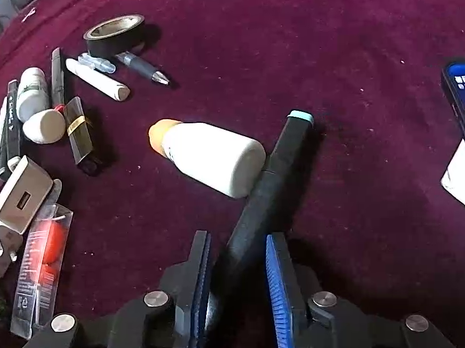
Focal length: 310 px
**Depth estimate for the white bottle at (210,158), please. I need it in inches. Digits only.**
5.3

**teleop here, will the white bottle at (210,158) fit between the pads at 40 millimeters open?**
Yes

